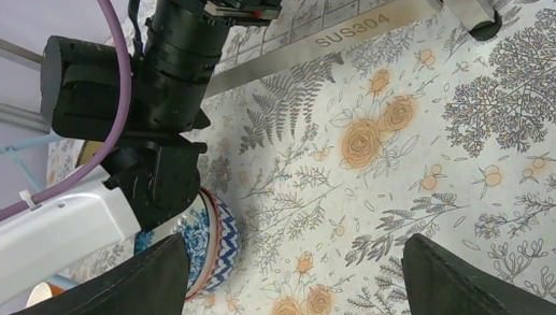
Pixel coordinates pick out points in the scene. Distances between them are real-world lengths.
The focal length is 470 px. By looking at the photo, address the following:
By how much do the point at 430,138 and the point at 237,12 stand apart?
0.170m

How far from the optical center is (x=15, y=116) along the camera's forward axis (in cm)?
101.8

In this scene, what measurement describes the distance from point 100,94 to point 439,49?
260mm

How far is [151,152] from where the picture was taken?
0.383m

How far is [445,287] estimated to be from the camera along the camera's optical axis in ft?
0.341

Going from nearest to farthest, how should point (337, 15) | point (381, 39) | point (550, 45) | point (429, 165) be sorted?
point (550, 45), point (429, 165), point (381, 39), point (337, 15)

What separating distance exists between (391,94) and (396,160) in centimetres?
5.9

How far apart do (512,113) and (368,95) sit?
0.421ft

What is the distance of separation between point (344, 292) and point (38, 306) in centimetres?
31.2

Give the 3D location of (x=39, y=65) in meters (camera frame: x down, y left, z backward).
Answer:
(-0.177, 0.459, -0.923)

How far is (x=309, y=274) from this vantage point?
15.95 inches

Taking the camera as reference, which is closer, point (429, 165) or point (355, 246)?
point (429, 165)

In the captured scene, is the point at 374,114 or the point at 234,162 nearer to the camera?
the point at 374,114

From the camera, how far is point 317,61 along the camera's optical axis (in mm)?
465

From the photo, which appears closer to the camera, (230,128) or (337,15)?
(337,15)

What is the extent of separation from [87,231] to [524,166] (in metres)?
0.323

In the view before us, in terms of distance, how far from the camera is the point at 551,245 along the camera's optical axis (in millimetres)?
274

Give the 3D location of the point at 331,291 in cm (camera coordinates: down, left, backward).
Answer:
(11.3, -4.5, -38.3)

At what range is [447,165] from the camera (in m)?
0.338

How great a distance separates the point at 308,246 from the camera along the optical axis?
41.5 centimetres

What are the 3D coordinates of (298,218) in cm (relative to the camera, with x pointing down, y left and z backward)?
(5.7, -1.9, -43.2)

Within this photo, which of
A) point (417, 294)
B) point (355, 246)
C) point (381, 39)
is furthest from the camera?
point (381, 39)

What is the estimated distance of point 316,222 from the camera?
0.415 metres
